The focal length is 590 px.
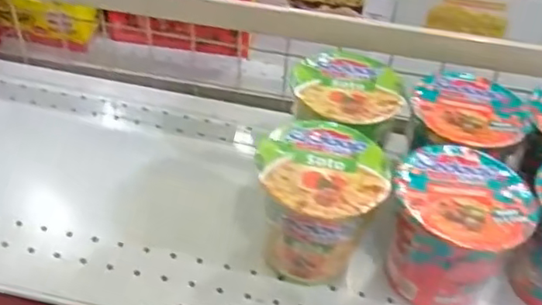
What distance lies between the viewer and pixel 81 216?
0.558 meters

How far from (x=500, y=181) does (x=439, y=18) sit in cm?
32.8

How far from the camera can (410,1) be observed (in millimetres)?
751

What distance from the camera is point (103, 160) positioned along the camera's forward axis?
0.606m

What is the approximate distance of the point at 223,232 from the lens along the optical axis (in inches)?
22.09

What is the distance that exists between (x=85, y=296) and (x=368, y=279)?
0.248m

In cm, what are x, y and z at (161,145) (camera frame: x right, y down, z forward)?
(-11.7, -0.8, 63.1)

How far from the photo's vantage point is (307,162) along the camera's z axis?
1.558 ft

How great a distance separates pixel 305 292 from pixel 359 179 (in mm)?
120

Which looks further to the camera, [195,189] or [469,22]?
[469,22]

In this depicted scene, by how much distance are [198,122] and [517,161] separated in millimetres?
339

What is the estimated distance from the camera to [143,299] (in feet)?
1.661

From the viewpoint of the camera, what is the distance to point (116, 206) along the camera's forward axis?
569 millimetres

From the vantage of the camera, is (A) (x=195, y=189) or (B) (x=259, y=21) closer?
(A) (x=195, y=189)

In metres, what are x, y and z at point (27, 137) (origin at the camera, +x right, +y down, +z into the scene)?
(-0.260, -0.016, 0.629)

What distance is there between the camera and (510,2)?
72.0 centimetres

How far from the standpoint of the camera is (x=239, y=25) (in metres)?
0.750

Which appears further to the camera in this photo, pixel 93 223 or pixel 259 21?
pixel 259 21

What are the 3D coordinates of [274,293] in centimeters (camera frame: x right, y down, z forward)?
(0.3, 12.3, 52.0)

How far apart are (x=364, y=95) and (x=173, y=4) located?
30.9 cm

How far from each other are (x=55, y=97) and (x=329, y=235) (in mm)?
387

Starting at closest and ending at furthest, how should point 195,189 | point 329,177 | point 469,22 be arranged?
point 329,177 < point 195,189 < point 469,22

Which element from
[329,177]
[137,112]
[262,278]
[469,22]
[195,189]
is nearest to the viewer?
[329,177]
